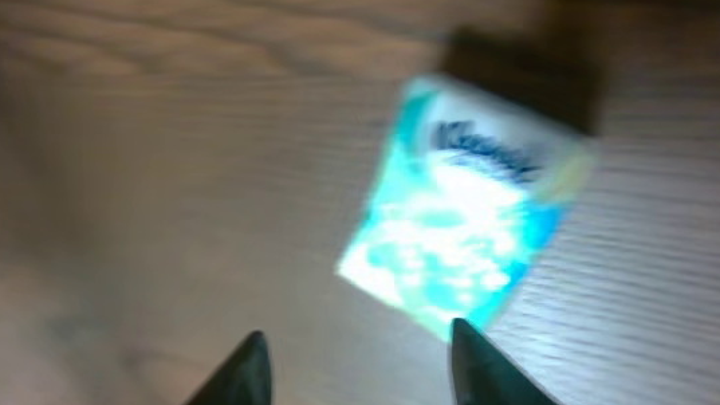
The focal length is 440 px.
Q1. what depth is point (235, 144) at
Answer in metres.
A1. 0.195 metres.

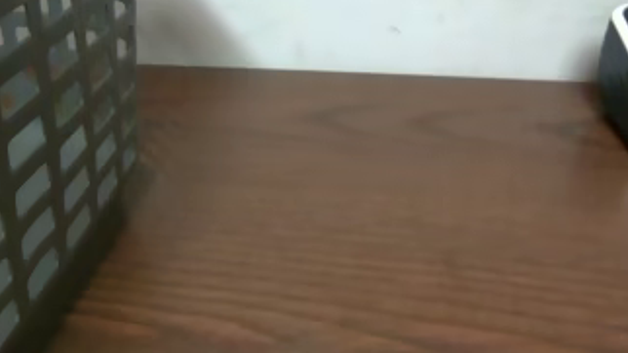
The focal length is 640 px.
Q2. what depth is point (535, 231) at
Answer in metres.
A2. 0.407 metres.

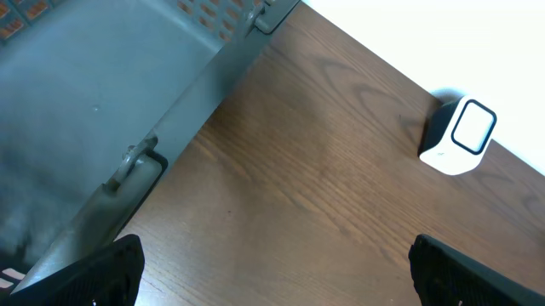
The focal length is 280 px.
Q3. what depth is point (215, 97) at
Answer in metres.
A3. 0.134 metres.

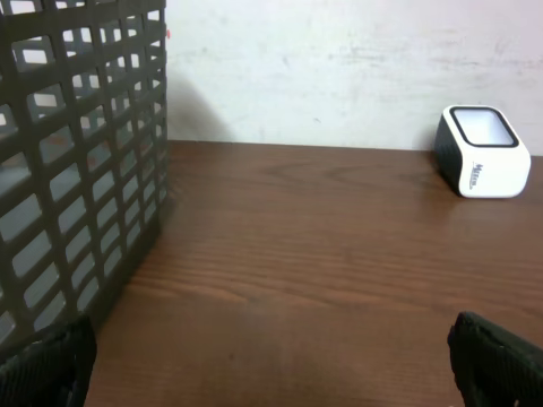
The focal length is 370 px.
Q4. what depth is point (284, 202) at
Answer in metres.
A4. 0.465 metres.

